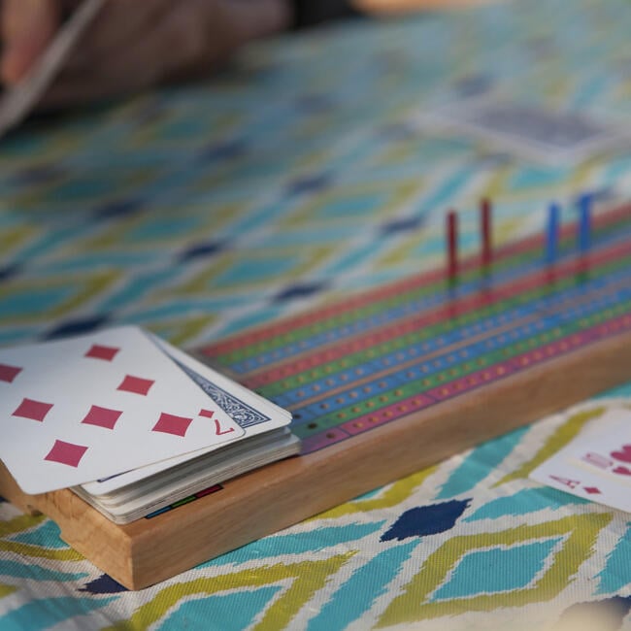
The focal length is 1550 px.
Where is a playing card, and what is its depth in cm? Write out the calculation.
Pixel: (195, 477)
Opposite edges: (98, 510), (296, 438)
Size in the image = sqrt((296 - 98)^2 + (510 - 438)^2) = 211 px
Physical size: about 5.3 cm
Depth = focal length * physical size / size in the image = 1550 * 5.3 / 211 = 38.9 cm
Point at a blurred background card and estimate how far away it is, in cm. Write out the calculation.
Pixel: (526, 129)
Opposite edges: (415, 116), (627, 143)
Size in the image = sqrt((627 - 415)^2 + (143 - 116)^2) = 214 px
Physical size: about 9.8 cm
Depth = focal length * physical size / size in the image = 1550 * 9.8 / 214 = 71.0 cm
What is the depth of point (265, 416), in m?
0.399
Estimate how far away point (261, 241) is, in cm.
61.8
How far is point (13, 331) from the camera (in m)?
0.539
